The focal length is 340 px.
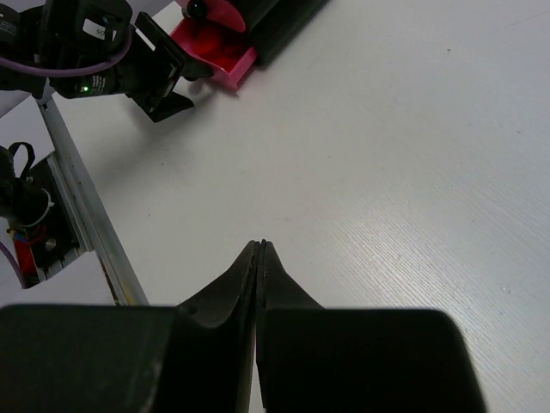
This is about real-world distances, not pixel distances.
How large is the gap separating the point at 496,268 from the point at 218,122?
41.5 centimetres

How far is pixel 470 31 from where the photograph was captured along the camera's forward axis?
46.1cm

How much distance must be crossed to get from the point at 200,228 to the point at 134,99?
8.06 inches

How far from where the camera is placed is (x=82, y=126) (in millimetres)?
618

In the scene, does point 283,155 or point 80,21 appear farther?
point 283,155

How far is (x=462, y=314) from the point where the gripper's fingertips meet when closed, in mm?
283

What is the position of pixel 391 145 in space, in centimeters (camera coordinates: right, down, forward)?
(14.8, -8.4, 42.9)

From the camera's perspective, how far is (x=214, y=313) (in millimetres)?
73

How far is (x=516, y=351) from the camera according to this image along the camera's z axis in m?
0.312

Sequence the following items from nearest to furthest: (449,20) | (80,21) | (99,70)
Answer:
1. (80,21)
2. (99,70)
3. (449,20)

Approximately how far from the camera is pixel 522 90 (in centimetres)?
40.8

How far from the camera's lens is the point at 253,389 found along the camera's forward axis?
67 millimetres

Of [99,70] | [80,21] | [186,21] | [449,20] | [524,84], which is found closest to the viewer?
[80,21]

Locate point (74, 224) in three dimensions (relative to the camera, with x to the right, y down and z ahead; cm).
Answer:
(-31.8, 2.0, 52.8)

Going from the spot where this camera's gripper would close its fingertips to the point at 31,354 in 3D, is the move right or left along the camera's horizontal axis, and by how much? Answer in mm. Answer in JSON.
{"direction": "left", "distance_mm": 16}

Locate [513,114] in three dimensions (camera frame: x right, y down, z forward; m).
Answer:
(0.286, -0.116, 0.400)

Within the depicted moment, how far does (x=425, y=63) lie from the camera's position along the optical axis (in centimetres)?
46.2

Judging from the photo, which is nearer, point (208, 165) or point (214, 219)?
point (214, 219)

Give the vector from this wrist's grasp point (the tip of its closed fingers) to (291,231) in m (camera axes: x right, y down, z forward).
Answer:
(0.027, 0.009, 0.272)

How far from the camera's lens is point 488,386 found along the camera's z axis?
0.307 m

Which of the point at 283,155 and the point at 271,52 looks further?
the point at 271,52

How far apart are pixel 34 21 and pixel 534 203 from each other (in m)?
0.554

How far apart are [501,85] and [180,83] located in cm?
48.6

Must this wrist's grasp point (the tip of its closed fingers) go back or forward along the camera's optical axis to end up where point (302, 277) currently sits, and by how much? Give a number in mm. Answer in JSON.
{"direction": "forward", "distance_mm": 246}

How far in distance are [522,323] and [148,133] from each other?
56.2cm

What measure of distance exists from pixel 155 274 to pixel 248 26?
364 mm

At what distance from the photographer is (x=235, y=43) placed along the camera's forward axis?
1.783 feet
